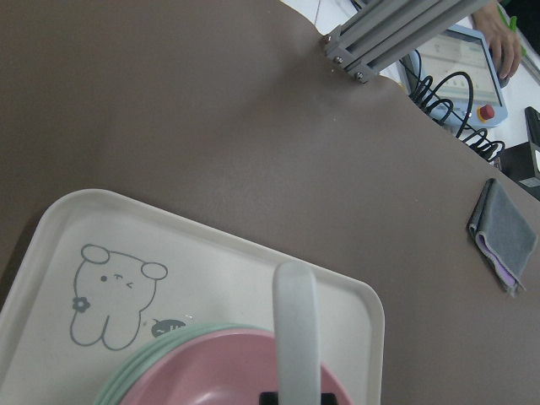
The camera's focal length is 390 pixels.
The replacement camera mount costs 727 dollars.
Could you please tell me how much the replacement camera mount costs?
The replacement camera mount costs 727 dollars.
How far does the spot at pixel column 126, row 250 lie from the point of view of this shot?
roughly 27.6 centimetres
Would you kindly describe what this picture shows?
A brown table holds a pale tray with a pink bowl on light green dishware, a long white object in front, and a folded grey cloth off to the side, with a person's hand and a control device in the background.
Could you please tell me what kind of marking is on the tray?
A cartoon animal line drawing
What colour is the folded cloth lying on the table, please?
Mostly grey
